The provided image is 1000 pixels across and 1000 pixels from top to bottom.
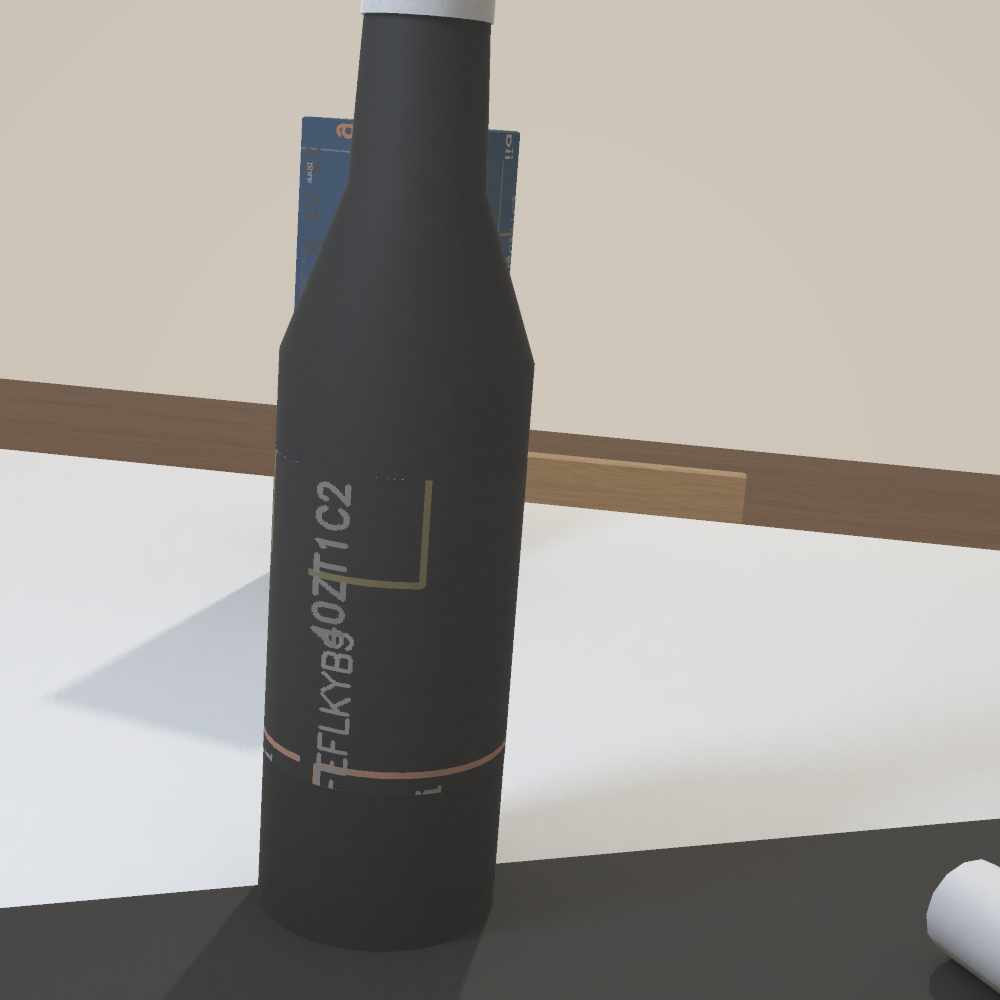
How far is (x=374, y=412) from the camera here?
1.138 feet

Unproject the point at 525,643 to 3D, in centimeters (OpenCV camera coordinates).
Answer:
(1.0, 5.6, 61.5)

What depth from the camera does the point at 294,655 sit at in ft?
1.209

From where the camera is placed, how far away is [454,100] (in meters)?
0.347

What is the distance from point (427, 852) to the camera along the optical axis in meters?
0.374

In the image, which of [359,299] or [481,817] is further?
[481,817]

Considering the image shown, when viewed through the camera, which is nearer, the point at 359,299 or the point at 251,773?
the point at 359,299

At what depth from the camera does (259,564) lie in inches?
27.30

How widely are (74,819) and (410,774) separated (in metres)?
0.124

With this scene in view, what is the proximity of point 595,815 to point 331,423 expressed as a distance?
17.3 cm

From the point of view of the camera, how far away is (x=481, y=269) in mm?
354

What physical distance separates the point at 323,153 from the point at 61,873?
342 millimetres

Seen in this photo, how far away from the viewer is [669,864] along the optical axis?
433 millimetres

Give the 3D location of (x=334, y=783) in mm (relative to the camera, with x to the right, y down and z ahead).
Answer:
(-38, 66, 368)

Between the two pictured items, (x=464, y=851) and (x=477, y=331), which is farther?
(x=464, y=851)

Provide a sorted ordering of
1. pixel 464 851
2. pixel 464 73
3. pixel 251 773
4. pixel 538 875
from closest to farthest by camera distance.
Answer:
pixel 464 73, pixel 464 851, pixel 538 875, pixel 251 773

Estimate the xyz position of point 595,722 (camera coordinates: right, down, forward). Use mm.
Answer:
(32, 75, 540)

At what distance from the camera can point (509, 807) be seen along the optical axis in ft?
1.536

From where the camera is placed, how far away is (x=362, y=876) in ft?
1.222

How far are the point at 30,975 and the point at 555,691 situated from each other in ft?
0.811

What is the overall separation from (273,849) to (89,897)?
0.052 metres

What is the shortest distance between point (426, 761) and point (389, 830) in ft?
0.061

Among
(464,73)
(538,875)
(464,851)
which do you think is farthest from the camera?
(538,875)
